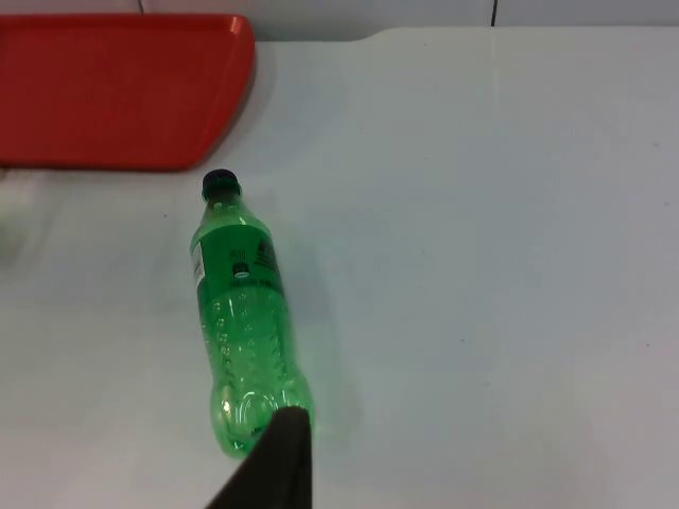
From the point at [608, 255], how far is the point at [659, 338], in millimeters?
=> 80 millimeters
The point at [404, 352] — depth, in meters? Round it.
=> 0.46 meters
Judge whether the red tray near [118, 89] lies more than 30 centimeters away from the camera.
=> yep
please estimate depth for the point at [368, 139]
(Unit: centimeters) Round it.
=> 61 centimeters
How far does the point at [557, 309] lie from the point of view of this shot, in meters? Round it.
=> 0.48 meters
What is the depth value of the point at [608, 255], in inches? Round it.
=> 20 inches
